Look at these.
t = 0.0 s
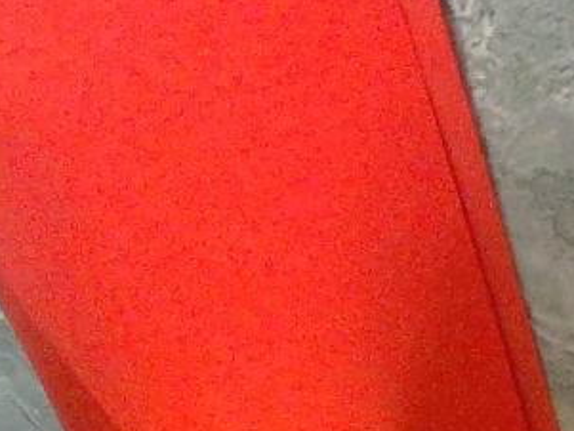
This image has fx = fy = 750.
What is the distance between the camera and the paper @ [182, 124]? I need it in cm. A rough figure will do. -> 9 centimetres
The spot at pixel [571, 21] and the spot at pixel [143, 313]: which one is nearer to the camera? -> the spot at pixel [571, 21]
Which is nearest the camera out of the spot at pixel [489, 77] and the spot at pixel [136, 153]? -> the spot at pixel [489, 77]
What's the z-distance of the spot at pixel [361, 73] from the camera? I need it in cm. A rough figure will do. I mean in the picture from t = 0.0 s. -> 7 centimetres
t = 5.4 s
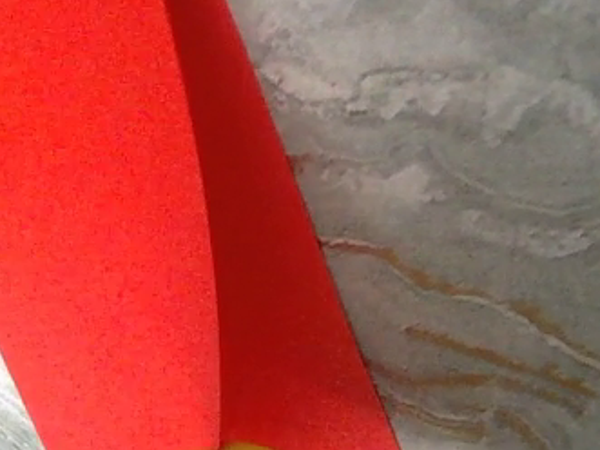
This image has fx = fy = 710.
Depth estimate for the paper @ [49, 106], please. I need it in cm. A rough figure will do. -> 11 centimetres
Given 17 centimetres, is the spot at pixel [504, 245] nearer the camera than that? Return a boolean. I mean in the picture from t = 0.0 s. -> true
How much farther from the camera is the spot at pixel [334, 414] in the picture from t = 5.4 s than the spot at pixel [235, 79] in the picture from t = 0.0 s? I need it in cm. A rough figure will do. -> 2 centimetres
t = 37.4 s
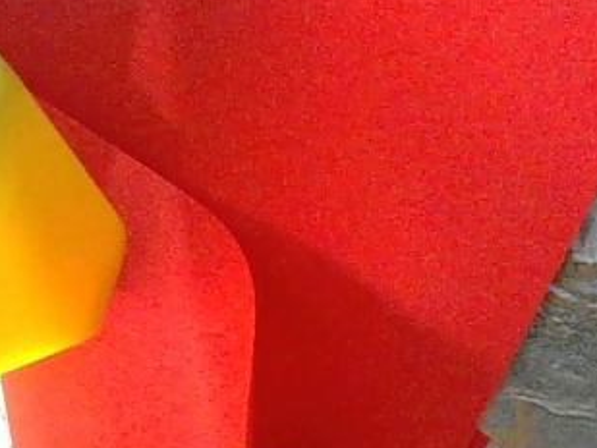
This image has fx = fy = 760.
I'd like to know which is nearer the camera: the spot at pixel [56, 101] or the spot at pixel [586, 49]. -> the spot at pixel [586, 49]
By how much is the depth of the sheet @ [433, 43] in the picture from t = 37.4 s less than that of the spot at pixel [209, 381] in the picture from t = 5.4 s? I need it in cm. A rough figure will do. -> 3 centimetres
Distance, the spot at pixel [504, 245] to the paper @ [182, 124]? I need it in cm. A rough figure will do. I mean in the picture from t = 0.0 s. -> 4 centimetres
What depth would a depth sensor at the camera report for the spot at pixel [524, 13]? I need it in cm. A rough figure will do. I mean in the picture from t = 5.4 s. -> 7 centimetres
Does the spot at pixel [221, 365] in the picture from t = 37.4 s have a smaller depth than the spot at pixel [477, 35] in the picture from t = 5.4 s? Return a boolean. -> false
